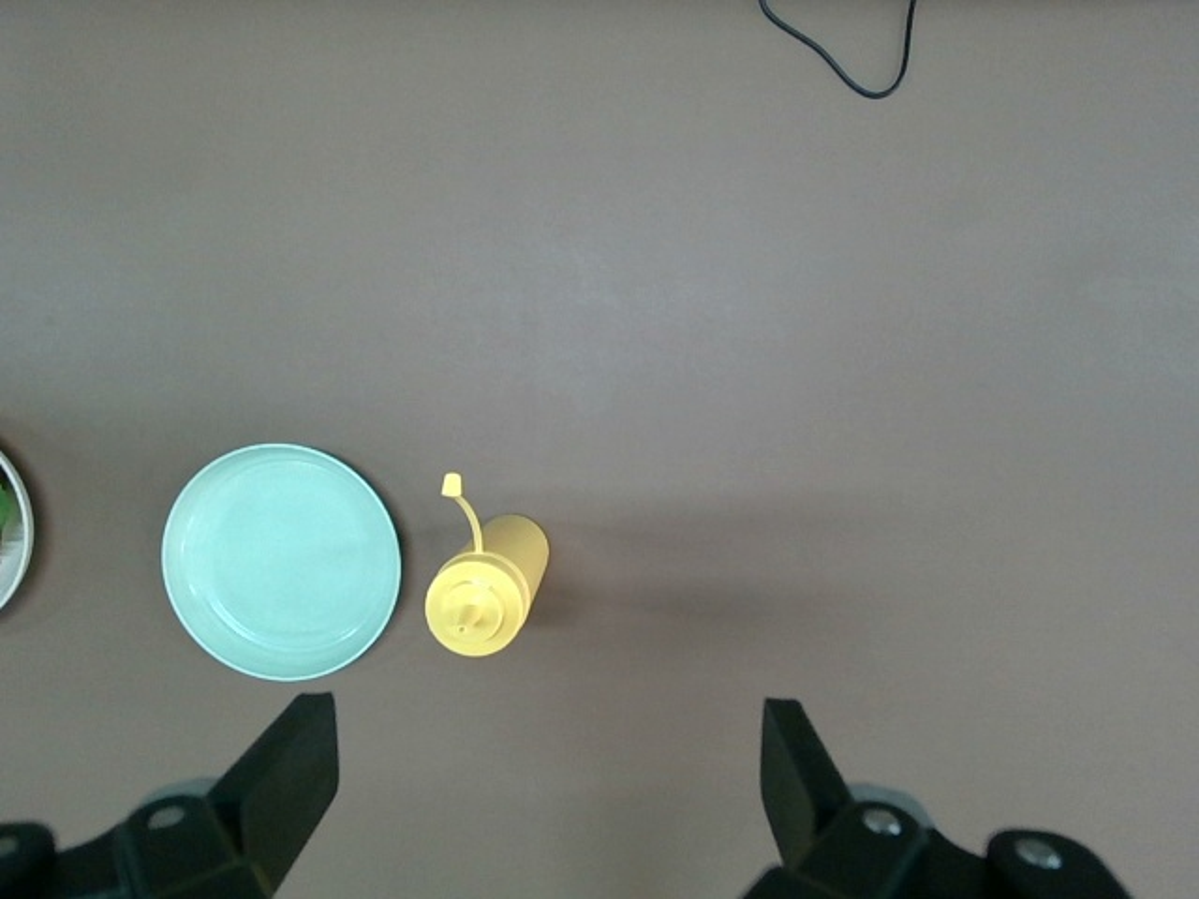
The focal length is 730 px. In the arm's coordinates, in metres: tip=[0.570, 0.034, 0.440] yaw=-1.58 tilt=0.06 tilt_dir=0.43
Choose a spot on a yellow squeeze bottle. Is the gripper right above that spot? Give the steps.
Yellow squeeze bottle: pixel (480, 594)
Spot straight below the gripper: (600, 492)
Offset right in the image ≈ -0.070 m
Offset up in the image ≈ -0.042 m
Image right, in the arm's axes = (cos(yaw), sin(yaw)) = (cos(-1.58), sin(-1.58)) = (-0.009, -1.000)
Image up, in the arm's axes = (-sin(yaw), cos(yaw)) = (1.000, -0.009)
Move = offset right * image right + offset up * image up = -0.070 * (-0.009, -1.000) + (-0.042) * (1.000, -0.009) = (-0.041, 0.070) m
Target = tip + move = (0.570, 0.034) + (-0.041, 0.070) = (0.529, 0.104) m
Length of the move = sqrt((-0.041)^2 + 0.070^2) = 0.081 m
Lined up (within 0.02 m)? 0.081 >= 0.02, so no
